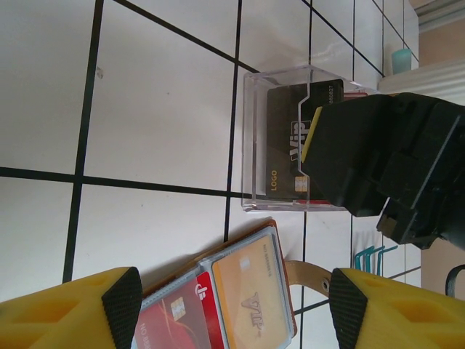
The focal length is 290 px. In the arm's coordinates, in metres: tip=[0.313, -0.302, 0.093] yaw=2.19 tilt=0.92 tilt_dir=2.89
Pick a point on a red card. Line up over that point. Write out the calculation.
Red card: pixel (182, 320)
Where the gripper would land: (123, 249)
Error right in the picture ≈ 0.028 m
Error up in the picture ≈ -0.041 m
Picture right, in the arm's axes = (cos(yaw), sin(yaw)) = (cos(2.19), sin(2.19)) = (-0.580, 0.814)
Picture up, in the arm's axes = (-sin(yaw), cos(yaw)) = (-0.814, -0.580)
Move = error right · picture right + error up · picture up = 0.028 · (-0.580, 0.814) + (-0.041) · (-0.814, -0.580) = (0.017, 0.047) m
Goal = tip + move = (0.313, -0.302) + (0.017, 0.047) = (0.330, -0.255) m
Distance to move = √(0.017² + 0.047²) = 0.050 m
Lined up before the move (within 0.02 m)? 0.050 ≥ 0.02, so no
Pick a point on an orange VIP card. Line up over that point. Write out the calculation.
Orange VIP card: pixel (251, 294)
Where the gripper would land: (123, 249)
Error right in the picture ≈ 0.086 m
Error up in the picture ≈ -0.039 m
Picture right, in the arm's axes = (cos(yaw), sin(yaw)) = (cos(2.19), sin(2.19)) = (-0.580, 0.814)
Picture up, in the arm's axes = (-sin(yaw), cos(yaw)) = (-0.814, -0.580)
Move = error right · picture right + error up · picture up = 0.086 · (-0.580, 0.814) + (-0.039) · (-0.814, -0.580) = (-0.018, 0.093) m
Goal = tip + move = (0.313, -0.302) + (-0.018, 0.093) = (0.295, -0.209) m
Distance to move = √((-0.018)² + 0.093²) = 0.095 m
Lined up before the move (within 0.02 m)? 0.095 ≥ 0.02, so no
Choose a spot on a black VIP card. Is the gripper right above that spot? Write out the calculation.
Black VIP card: pixel (283, 138)
Where the gripper would land: (123, 249)
Error right in the picture ≈ 0.112 m
Error up in the picture ≈ 0.073 m
Picture right, in the arm's axes = (cos(yaw), sin(yaw)) = (cos(2.19), sin(2.19)) = (-0.580, 0.814)
Picture up, in the arm's axes = (-sin(yaw), cos(yaw)) = (-0.814, -0.580)
Move = error right · picture right + error up · picture up = 0.112 · (-0.580, 0.814) + 0.073 · (-0.814, -0.580) = (-0.124, 0.049) m
Goal = tip + move = (0.313, -0.302) + (-0.124, 0.049) = (0.189, -0.253) m
Distance to move = √((-0.124)² + 0.049²) = 0.133 m
Lined up (within 0.02 m)? 0.133 ≥ 0.02, so no
